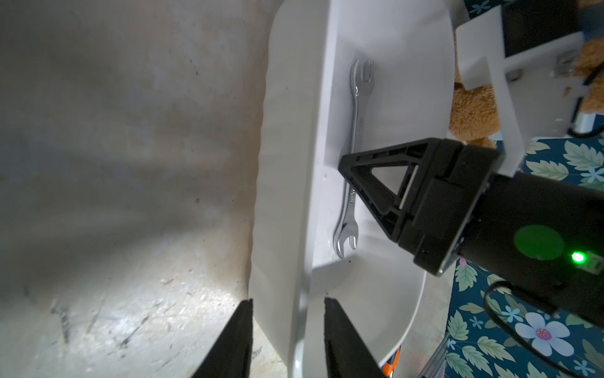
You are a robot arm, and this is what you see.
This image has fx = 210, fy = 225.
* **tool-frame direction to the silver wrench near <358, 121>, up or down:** Up.
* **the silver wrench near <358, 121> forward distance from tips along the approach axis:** 14cm.
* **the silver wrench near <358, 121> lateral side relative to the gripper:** Right.
